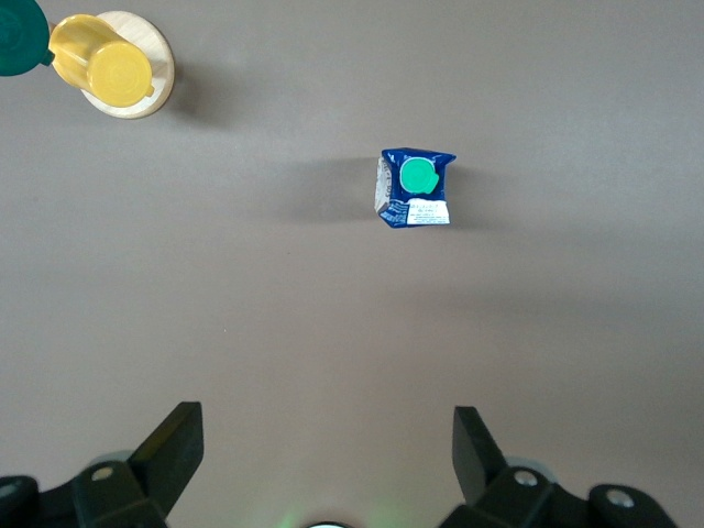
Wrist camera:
Q: Tell me the sideways offset of the cup near (96,61) relative to the end effector.
A: left: 23.8 centimeters
Q: The green cap near (419,176) is the target. How far do I shift sideways and vertically to align?
A: right: 6.8 centimeters / up: 12.6 centimeters
Q: Measured only along the gripper's pointing direction, how far away from the fingertips is the cup near (96,61)?
A: 26.1 centimeters
Q: What's the remaining forward stroke to the green cap near (419,176)?
A: 23.3 centimeters
